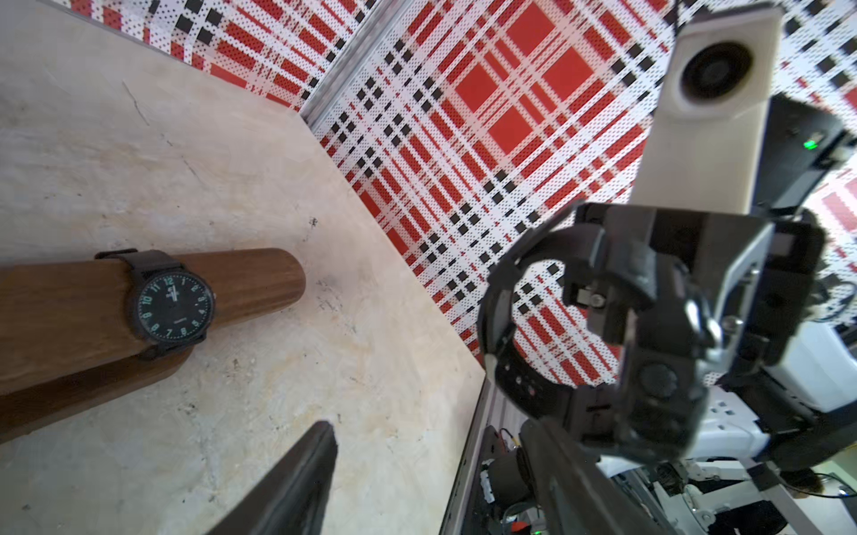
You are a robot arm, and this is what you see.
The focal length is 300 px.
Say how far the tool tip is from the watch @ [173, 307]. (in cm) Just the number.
16.5
